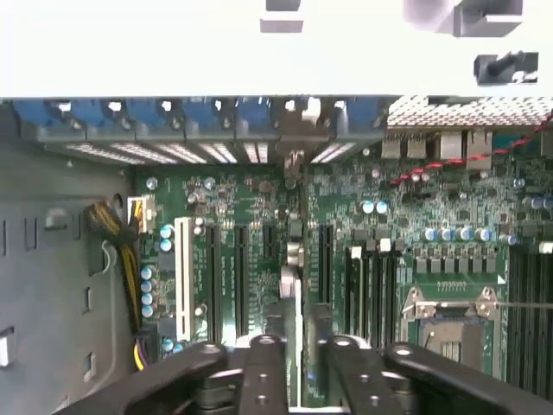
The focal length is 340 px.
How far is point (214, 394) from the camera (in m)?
0.095
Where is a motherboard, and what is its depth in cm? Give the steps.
Position in the image: (400, 241)
Endpoints: (141, 289), (537, 254)
Size in the image = √((537 − 141)² + (289 − 254)²) = 398 px
True size ≈ 28.9 cm
Distance = focal length × true size ÷ size in the image = 340 × 28.9 ÷ 398 = 24.7 cm
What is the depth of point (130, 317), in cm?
24.3
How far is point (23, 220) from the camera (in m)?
0.141
